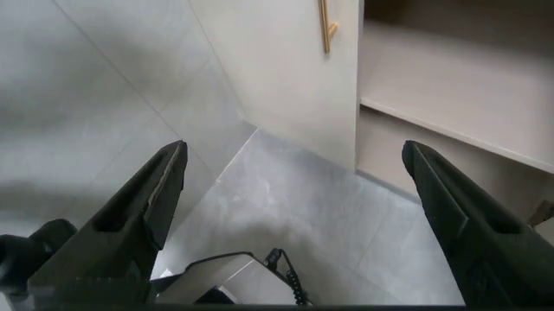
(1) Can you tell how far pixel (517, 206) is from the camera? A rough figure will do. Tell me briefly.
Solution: The camera is separated from pixel (517, 206) by 0.70 metres.
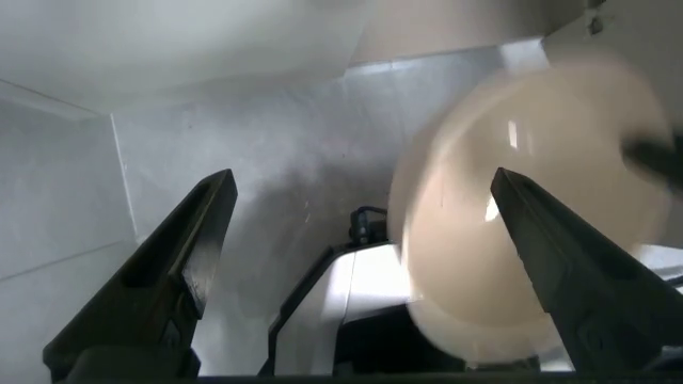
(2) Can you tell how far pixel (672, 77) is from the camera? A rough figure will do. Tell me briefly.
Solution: The camera is separated from pixel (672, 77) by 0.45 metres.
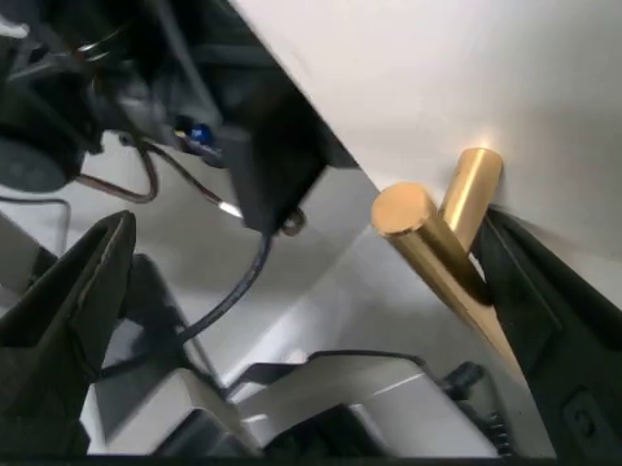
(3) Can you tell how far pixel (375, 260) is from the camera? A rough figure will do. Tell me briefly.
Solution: The camera is separated from pixel (375, 260) by 0.88 metres.
